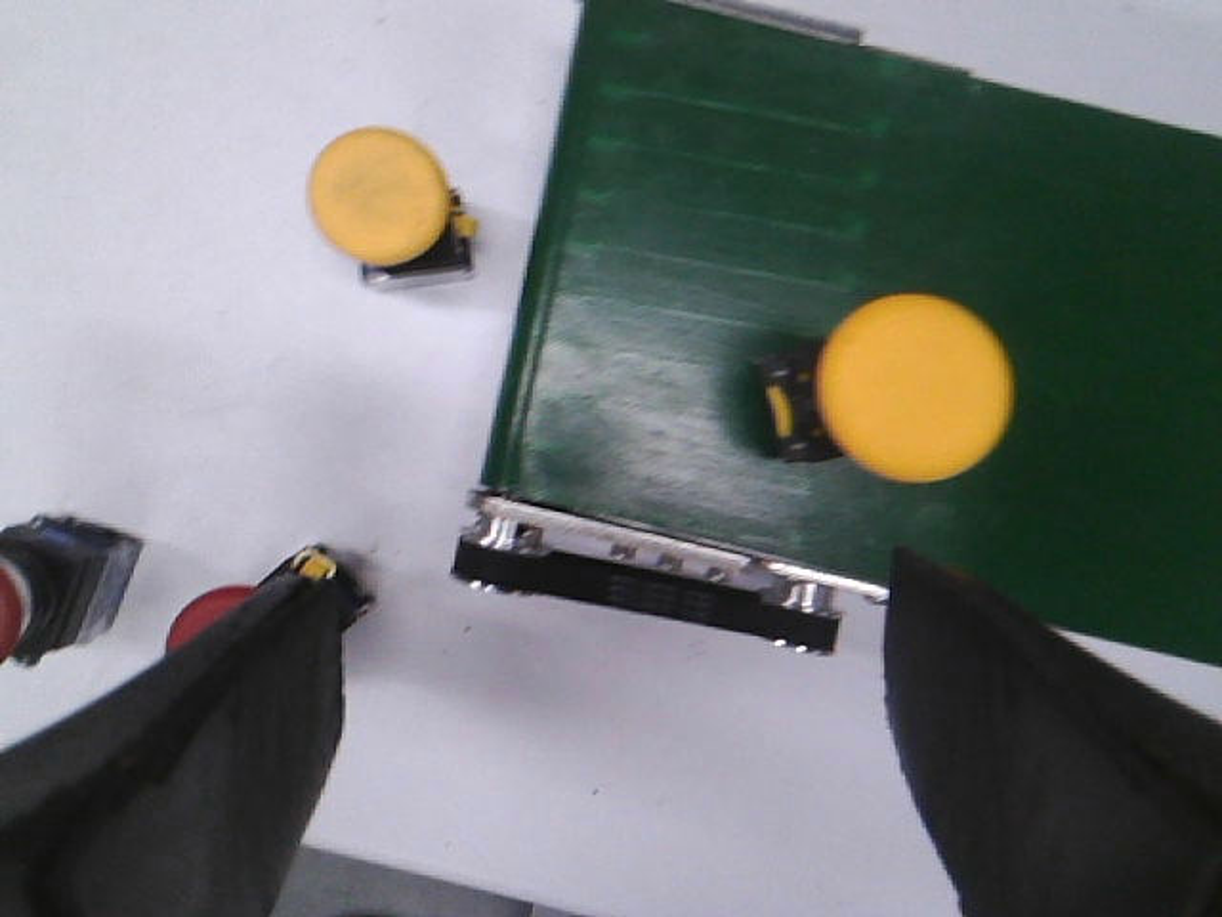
The width across the yellow button at column 913, row 377 works out to 42 mm.
The yellow button at column 913, row 377 is at a depth of 202 mm.
